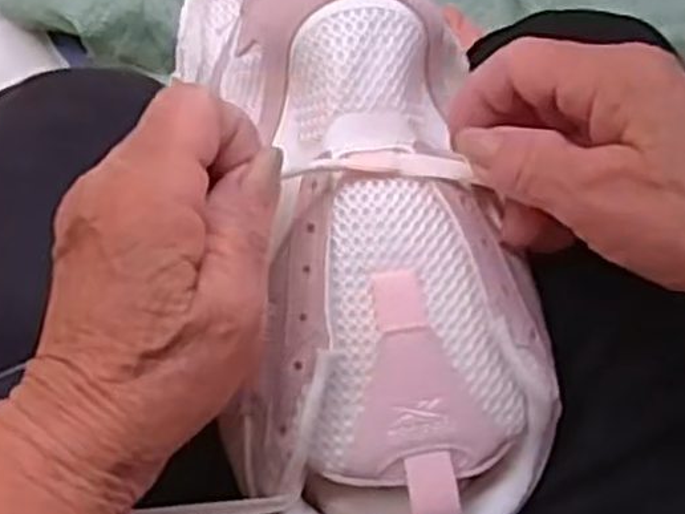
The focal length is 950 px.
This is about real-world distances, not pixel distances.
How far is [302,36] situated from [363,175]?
0.175 feet

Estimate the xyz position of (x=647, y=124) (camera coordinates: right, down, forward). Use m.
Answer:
(0.083, -0.036, 0.258)

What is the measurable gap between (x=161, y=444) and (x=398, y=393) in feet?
0.28

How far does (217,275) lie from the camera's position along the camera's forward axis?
0.839ft

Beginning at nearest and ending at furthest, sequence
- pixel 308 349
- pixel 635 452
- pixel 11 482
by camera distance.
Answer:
pixel 11 482 < pixel 308 349 < pixel 635 452

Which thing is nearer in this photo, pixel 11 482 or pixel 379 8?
pixel 11 482

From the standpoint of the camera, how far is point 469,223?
317mm

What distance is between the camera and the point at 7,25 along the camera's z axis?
0.84 meters

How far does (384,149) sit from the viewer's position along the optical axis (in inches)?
12.52

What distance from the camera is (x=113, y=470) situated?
25.1cm

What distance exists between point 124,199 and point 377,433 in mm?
114

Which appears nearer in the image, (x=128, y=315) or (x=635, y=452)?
(x=128, y=315)

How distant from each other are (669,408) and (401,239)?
11.2 centimetres

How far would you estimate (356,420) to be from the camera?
30.9 centimetres

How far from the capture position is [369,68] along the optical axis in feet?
1.05

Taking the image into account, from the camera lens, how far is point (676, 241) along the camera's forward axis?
0.25m

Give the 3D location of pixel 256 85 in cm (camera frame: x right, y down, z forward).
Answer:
(-3.1, -6.3, 34.7)

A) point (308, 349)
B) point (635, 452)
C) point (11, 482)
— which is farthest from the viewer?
point (635, 452)

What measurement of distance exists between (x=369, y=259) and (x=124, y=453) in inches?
4.11

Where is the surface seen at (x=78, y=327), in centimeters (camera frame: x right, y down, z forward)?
(-6.9, 1.8, 25.2)

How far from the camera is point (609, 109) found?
0.27 meters

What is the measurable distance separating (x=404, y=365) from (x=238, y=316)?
0.07 meters
